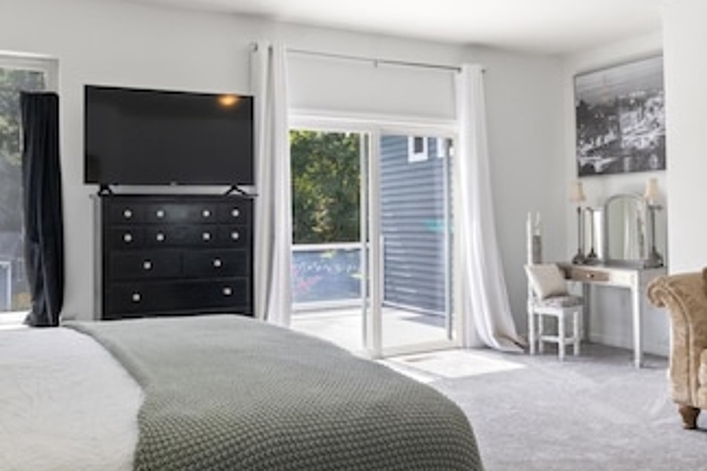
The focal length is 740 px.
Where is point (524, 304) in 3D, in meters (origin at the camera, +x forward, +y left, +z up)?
(6.51, -1.54, -0.61)

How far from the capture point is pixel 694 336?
146 inches

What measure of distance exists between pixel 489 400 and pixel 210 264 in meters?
1.96

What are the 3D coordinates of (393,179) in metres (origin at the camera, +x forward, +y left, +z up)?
(6.11, -0.34, 0.46)

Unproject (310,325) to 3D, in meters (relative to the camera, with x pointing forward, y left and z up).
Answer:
(5.91, 0.32, -0.71)

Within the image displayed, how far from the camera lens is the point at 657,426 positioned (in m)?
3.86

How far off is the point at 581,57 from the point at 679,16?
163 cm

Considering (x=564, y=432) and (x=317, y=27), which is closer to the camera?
(x=564, y=432)

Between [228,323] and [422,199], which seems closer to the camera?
[228,323]

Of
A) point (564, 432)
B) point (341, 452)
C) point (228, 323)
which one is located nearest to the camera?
point (341, 452)

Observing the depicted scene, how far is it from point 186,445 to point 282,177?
383 centimetres

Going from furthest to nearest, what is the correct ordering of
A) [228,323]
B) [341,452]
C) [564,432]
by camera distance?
[564,432]
[228,323]
[341,452]

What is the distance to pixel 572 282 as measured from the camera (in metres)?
6.32

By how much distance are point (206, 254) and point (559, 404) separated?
2.39 meters

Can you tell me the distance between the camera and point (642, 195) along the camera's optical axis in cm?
580

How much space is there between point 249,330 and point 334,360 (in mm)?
744

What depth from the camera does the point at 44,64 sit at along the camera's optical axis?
493cm

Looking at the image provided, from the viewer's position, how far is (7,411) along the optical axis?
1.96m

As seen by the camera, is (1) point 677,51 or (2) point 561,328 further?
(2) point 561,328

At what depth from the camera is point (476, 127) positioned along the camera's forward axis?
6183mm

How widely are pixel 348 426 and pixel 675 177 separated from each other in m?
3.96

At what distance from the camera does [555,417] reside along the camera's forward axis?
410 cm

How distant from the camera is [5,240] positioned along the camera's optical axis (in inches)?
191
